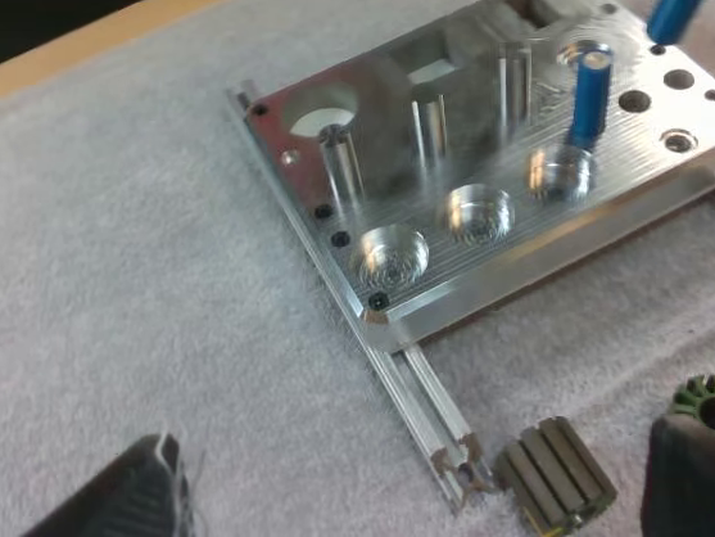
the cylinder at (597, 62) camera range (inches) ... 15
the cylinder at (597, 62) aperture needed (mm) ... 16
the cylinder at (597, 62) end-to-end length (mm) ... 51
